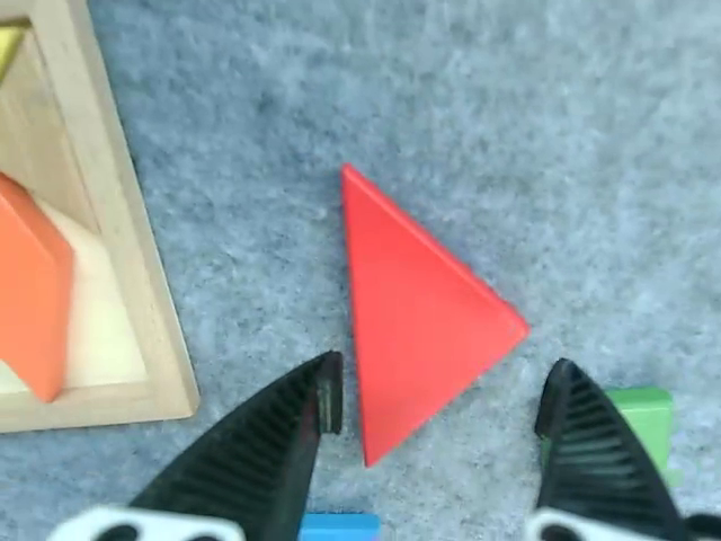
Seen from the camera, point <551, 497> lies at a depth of 8 cm.
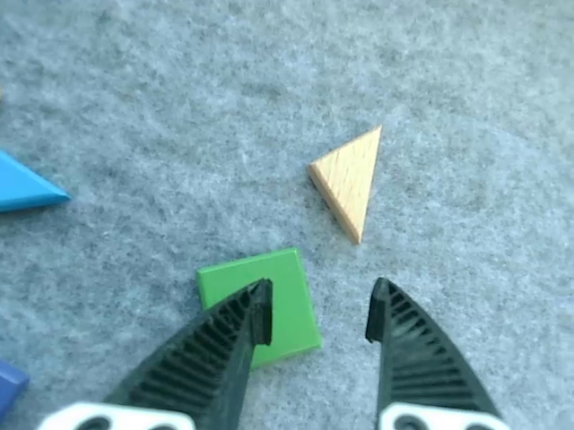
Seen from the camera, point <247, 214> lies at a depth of 15 cm.
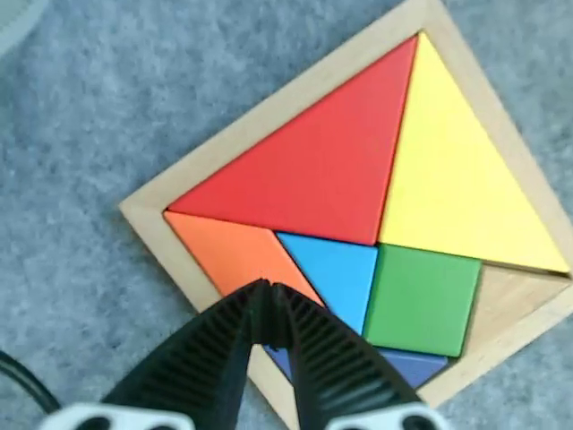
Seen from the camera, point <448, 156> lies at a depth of 13 cm.
